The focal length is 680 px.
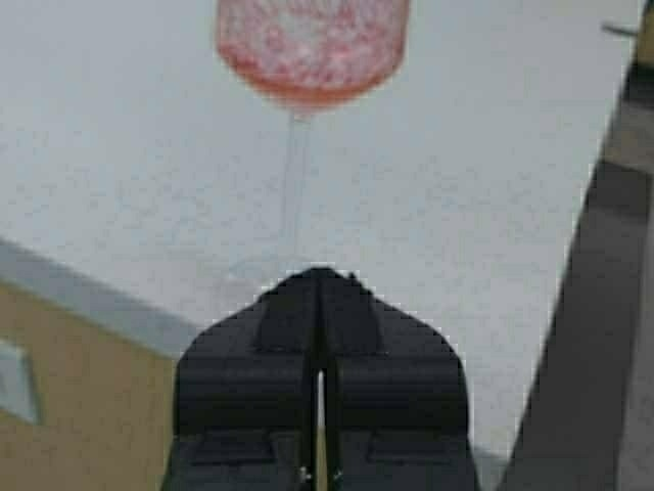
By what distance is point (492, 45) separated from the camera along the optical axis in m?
0.71

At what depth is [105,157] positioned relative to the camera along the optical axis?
0.45 metres

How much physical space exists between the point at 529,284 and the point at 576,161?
177 millimetres

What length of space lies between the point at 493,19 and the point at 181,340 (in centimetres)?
61.3

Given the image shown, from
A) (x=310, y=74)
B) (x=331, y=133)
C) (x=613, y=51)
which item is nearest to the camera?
(x=310, y=74)

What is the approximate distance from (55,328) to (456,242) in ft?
0.88

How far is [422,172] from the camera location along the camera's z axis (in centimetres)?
47.0

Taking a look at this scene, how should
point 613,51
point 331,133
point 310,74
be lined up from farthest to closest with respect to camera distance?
point 613,51
point 331,133
point 310,74

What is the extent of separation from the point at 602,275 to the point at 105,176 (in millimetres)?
1668

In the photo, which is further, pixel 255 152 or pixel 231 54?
pixel 255 152

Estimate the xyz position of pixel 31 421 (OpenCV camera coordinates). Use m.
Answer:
(-0.237, 0.125, 0.540)

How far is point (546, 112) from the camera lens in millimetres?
577

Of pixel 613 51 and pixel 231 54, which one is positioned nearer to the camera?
pixel 231 54

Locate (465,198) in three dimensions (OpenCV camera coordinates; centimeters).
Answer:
(9.1, -4.4, 44.4)

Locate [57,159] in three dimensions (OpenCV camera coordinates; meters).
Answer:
(-0.178, -0.071, 0.446)

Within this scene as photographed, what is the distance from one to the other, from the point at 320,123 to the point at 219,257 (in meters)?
0.19

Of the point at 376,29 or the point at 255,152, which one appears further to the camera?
the point at 255,152

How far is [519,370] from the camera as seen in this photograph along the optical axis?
0.32m

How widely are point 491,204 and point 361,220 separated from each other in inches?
3.62

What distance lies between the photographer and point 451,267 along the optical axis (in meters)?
0.38

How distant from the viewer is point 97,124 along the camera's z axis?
0.49 meters

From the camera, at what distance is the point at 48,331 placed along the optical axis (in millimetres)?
458

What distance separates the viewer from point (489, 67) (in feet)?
2.16
